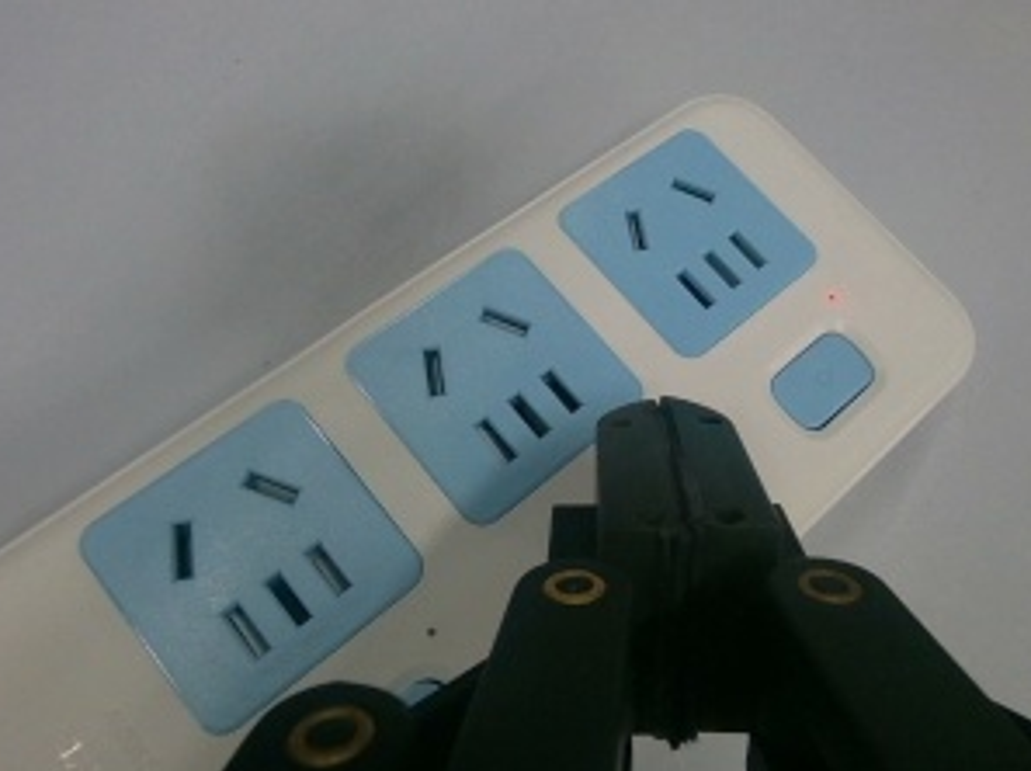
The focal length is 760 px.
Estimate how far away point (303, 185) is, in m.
0.156
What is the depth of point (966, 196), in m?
0.179
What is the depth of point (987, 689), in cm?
14.0
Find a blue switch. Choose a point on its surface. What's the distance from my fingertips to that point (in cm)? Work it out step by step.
Where the fingertips would meet: pixel (654, 467), depth: about 11.4 cm
Blue switch: pixel (820, 380), depth: about 12.4 cm
Forward = object depth - fingertip depth = 12.4 - 11.4 = 1.0 cm
Right of the fingertips: about 2.8 cm
Down from the fingertips: about -1.4 cm
Distance = sqrt(forward^2 + right^2 + down^2) = sqrt(1.0^2 + 2.8^2 + (-1.4)^2) = 3.3 cm
